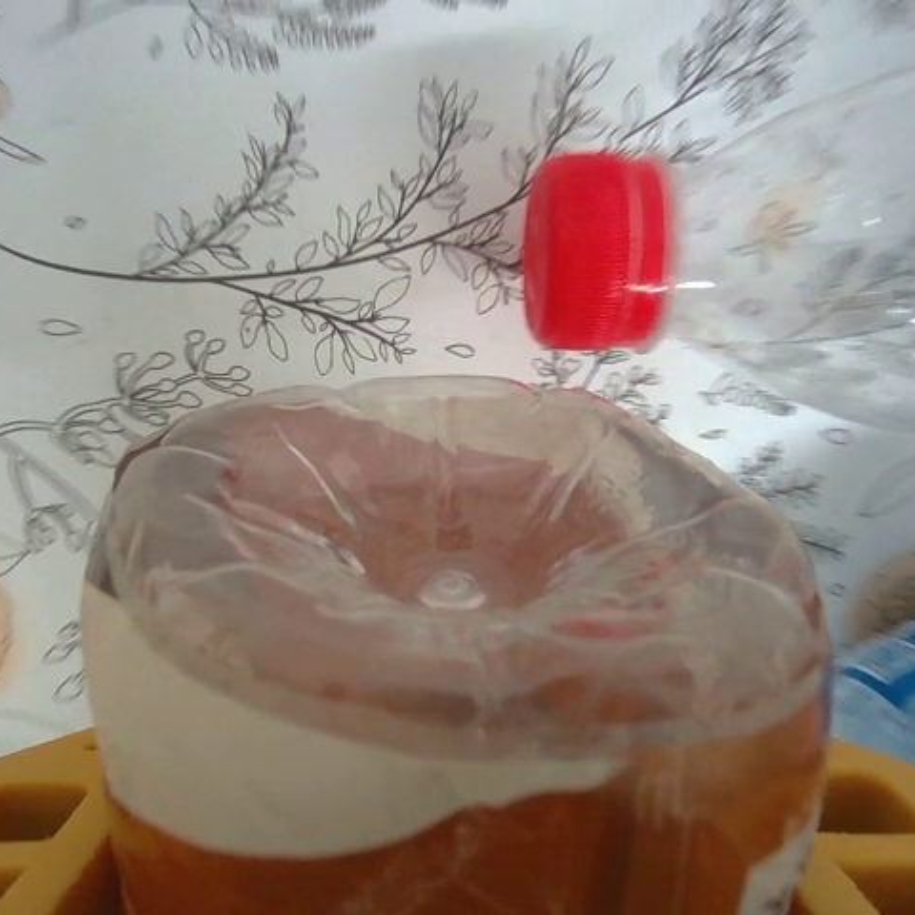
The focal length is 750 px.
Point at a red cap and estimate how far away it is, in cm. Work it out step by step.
Pixel: (595, 250)
Endpoints: (599, 153), (599, 351)
Apparent span = 351 - 153 = 198 px
True span ≈ 3.1 cm
Depth = focal length × true span / apparent span = 750 × 3.1 / 198 = 11.7 cm
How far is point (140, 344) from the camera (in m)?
0.14
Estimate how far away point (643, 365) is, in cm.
15.7
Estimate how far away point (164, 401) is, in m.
0.15
